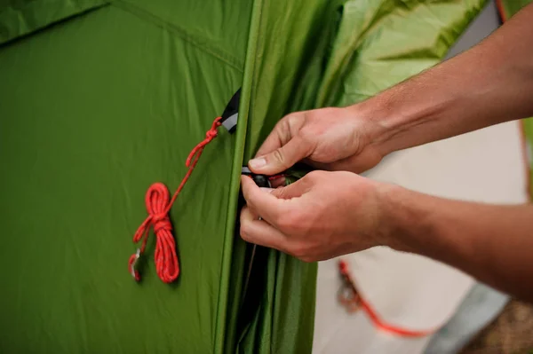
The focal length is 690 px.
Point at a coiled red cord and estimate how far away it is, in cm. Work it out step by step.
Position in the image: (162, 218)
Opposite edges: (139, 280), (217, 117)
Apparent size = sqrt((217 - 139)^2 + (280 - 117)^2) = 181 px
Real size: about 17.8 cm
Depth = focal length * real size / apparent size = 690 * 17.8 / 181 = 67.9 cm
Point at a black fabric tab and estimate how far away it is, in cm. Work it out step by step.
Position in the image: (231, 113)
Opposite edges: (227, 130), (237, 90)
Apparent size = sqrt((237 - 227)^2 + (130 - 90)^2) = 41 px
Real size: about 3.9 cm
Depth = focal length * real size / apparent size = 690 * 3.9 / 41 = 65.6 cm
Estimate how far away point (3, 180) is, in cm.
79.9
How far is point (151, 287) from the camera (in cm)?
69.4
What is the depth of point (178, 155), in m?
0.708
